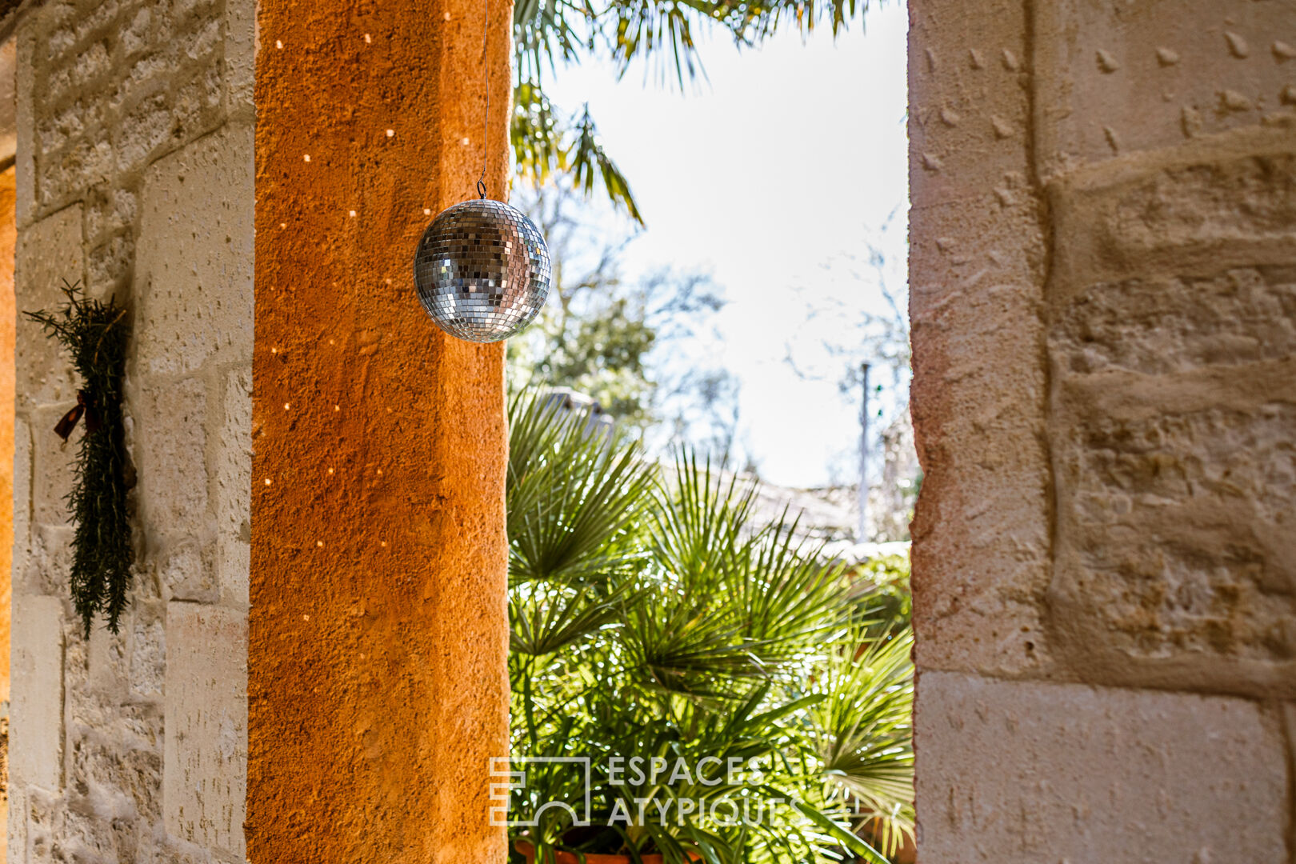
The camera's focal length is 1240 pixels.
- Depth estimate for the dried rosemary bundle, please.
(A) 2.03 metres (B) 0.97 metres (C) 0.47 metres (D) 0.22 metres
- (A) 2.03 metres
- Say how far the silver disco ball at pixel (482, 271) is from the dried rosemary bundle at pixel (96, 452).
(A) 0.31 metres (B) 0.76 metres (C) 0.48 metres (D) 0.19 metres
- (B) 0.76 metres
- How far from the camera would you say the silver disco ball is?
(A) 1.78 metres (B) 3.33 metres
- (A) 1.78 metres
- the silver disco ball, width
(A) 0.20 metres (B) 0.14 metres (C) 0.09 metres
- (A) 0.20 metres
- In the real world, how long is the dried rosemary bundle?
(A) 0.28 metres (B) 0.57 metres
- (B) 0.57 metres
